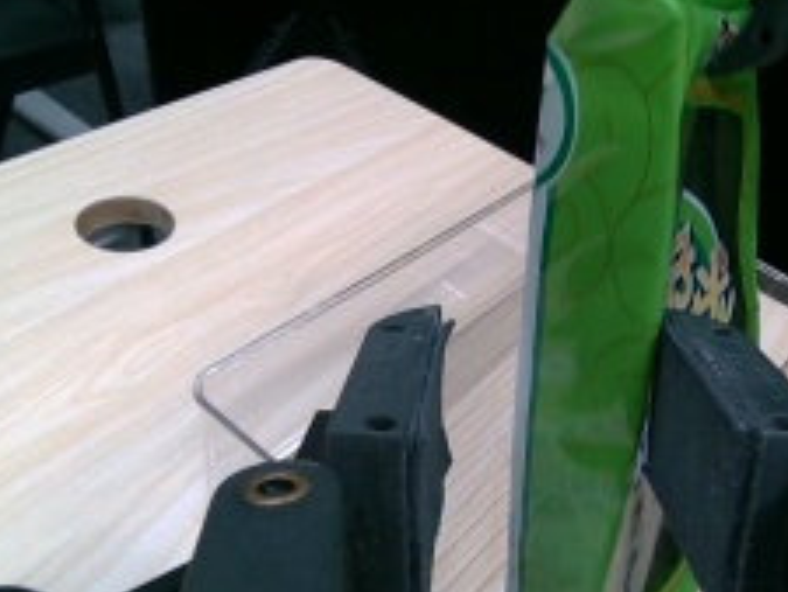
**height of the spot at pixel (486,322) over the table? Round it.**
0.00 metres

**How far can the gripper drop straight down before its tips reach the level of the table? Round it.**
0.20 metres

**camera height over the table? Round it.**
0.28 metres

